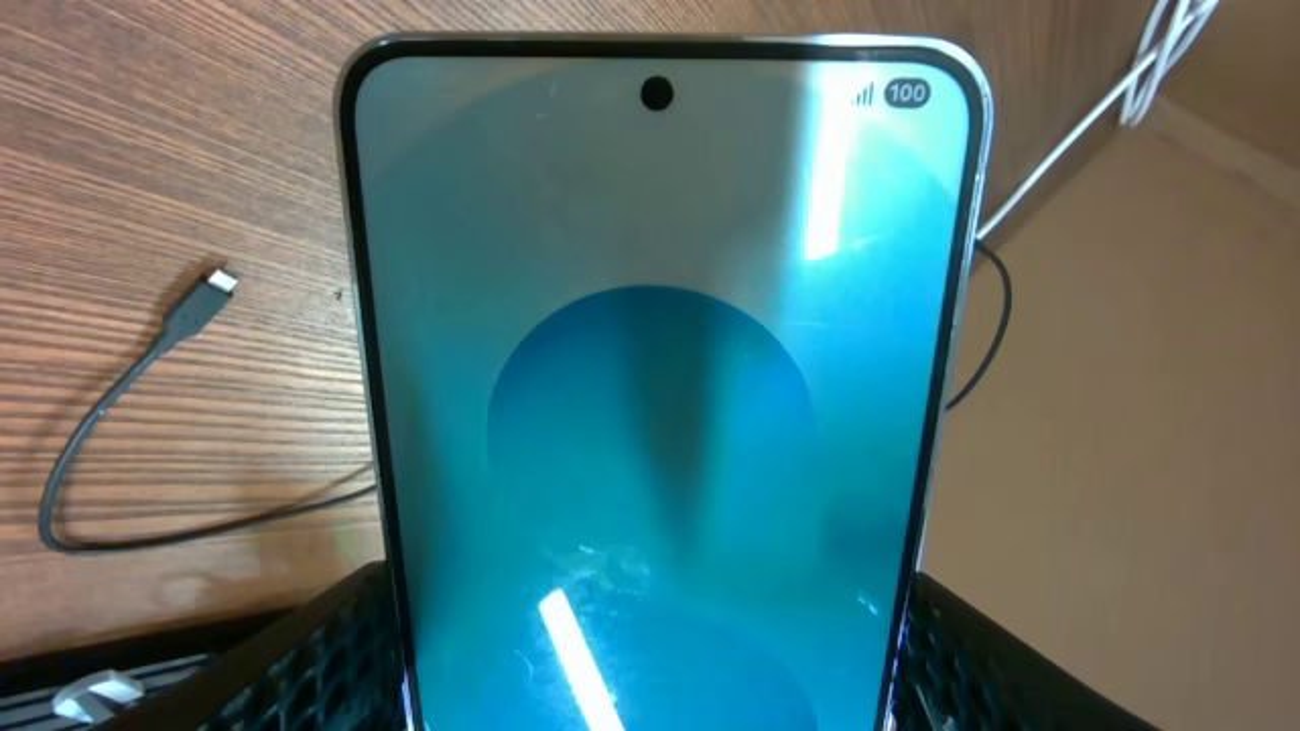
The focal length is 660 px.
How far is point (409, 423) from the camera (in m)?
0.085
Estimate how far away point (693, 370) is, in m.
0.081
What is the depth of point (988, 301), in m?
0.745
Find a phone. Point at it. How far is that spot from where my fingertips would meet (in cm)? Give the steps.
Where the fingertips would meet: pixel (644, 600), depth ≈ 9.5 cm
Phone: pixel (661, 214), depth ≈ 7.5 cm
Forward = object depth − fingertip depth = 7.5 − 9.5 = -2.0 cm
Right of the fingertips ≈ 0.2 cm
Down from the fingertips ≈ -5.1 cm
Distance = √(forward² + right² + down²) = √((-2.0)² + 0.2² + (-5.1)²) = 5.5 cm
